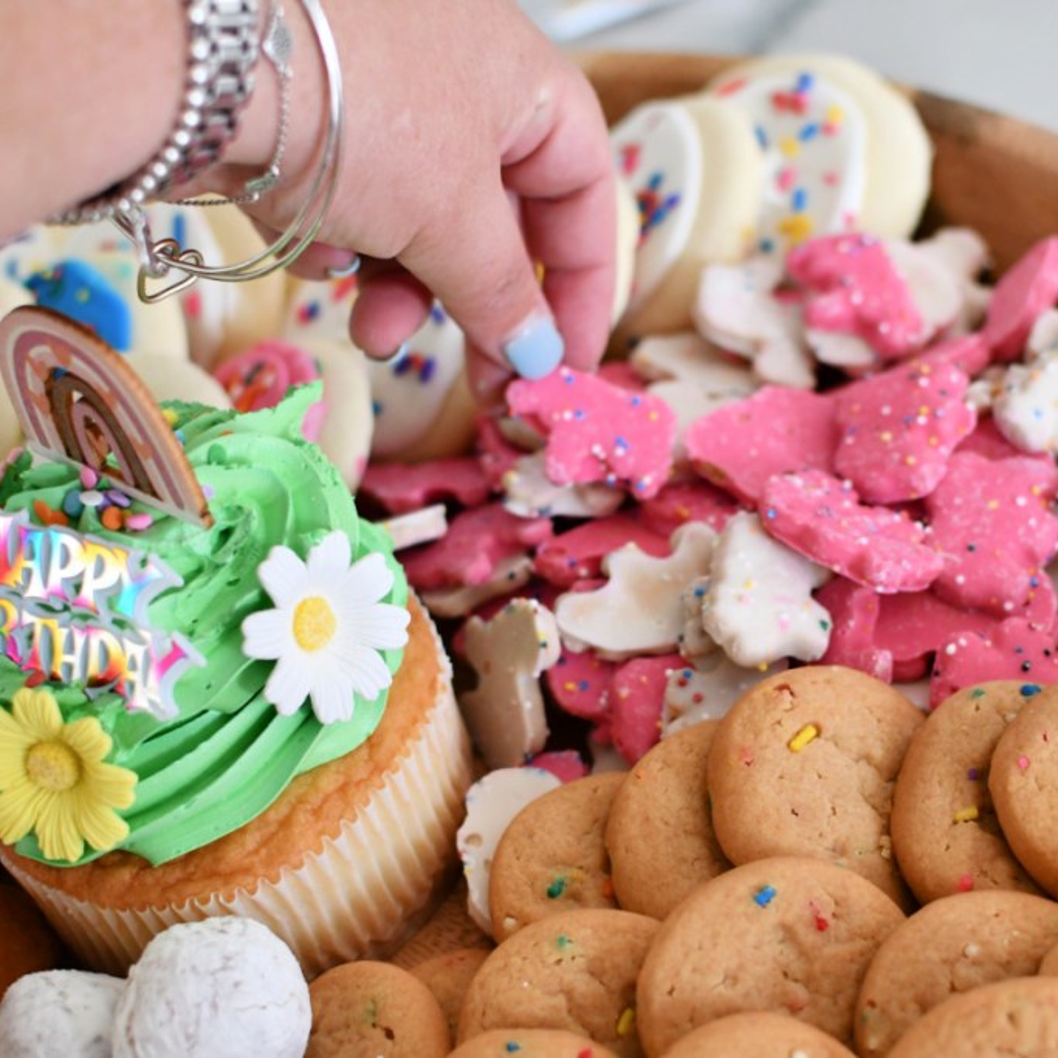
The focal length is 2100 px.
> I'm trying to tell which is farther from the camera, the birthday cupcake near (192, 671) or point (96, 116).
birthday cupcake near (192, 671)
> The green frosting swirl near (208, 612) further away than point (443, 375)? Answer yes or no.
no
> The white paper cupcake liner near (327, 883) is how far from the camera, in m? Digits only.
0.311
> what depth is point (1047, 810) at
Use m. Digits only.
0.282
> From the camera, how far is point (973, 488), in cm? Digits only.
35.0
